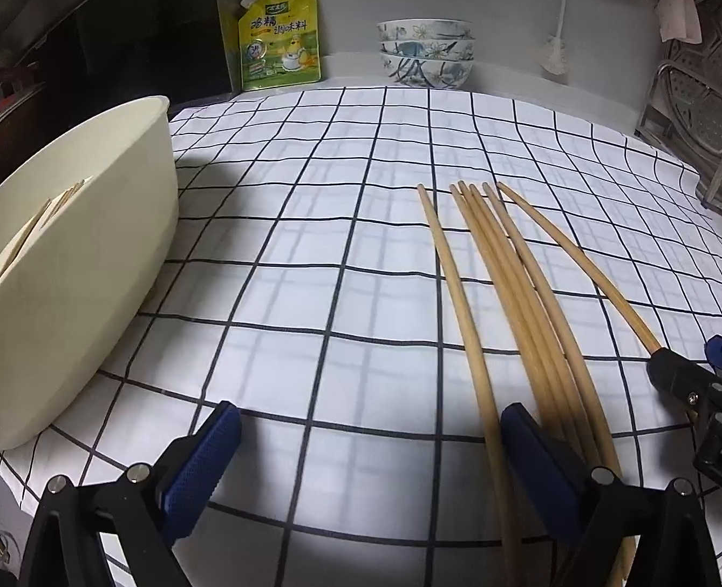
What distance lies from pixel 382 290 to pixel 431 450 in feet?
0.248

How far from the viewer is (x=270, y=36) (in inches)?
14.78

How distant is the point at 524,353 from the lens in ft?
0.412

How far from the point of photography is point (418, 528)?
8.7 cm

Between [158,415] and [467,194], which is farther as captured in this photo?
[467,194]

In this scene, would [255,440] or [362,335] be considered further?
[362,335]

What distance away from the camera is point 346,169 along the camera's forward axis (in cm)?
22.6

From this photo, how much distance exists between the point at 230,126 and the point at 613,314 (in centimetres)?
37.6

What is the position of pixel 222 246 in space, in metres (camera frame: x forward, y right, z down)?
(0.178, -0.080, -0.028)

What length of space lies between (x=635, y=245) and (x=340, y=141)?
24.9 centimetres

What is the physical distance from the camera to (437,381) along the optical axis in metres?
0.123

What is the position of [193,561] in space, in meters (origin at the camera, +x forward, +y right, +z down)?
(0.073, -0.058, 0.089)

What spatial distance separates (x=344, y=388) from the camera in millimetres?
122

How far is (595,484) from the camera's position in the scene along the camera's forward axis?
0.055m

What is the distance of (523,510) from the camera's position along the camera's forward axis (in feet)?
0.284

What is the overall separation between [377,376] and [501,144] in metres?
0.250

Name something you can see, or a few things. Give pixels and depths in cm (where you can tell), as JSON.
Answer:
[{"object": "stacked bowls", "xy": [425, 54], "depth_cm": 29.1}, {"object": "cream container", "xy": [74, 286]}]

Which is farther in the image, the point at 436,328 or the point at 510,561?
the point at 436,328
